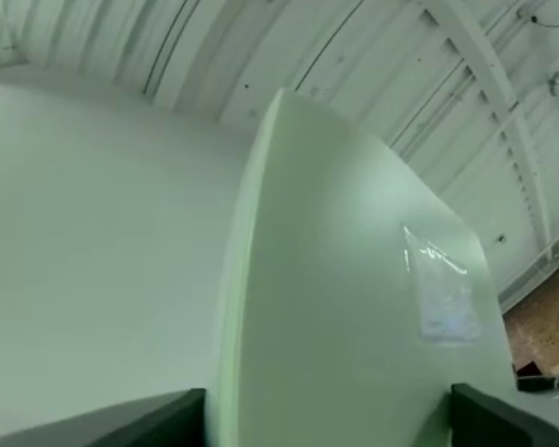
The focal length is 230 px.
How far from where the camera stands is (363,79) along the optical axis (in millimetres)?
1345

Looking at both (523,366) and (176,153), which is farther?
(523,366)

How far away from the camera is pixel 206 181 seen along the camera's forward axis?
71.3 centimetres

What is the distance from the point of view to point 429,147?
63.55 inches

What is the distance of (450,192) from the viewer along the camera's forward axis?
6.103 ft

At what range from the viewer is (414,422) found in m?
0.066

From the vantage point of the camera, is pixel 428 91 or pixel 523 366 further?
pixel 523 366

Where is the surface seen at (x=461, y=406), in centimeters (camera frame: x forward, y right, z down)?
(6.0, 8.2, 8.3)

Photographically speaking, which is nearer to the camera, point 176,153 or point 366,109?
point 176,153

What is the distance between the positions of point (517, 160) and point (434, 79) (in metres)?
1.378

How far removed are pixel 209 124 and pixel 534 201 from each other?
3.527m

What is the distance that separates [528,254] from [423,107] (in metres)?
3.874

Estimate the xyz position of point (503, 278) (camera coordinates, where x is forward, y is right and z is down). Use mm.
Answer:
(3004, 4320, 838)

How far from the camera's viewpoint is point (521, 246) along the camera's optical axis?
2483mm

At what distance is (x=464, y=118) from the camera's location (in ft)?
4.765

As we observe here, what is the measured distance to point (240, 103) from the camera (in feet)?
4.532

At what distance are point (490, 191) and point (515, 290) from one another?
152.09 inches

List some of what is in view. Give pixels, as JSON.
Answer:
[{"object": "pale-green box", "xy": [337, 396]}]
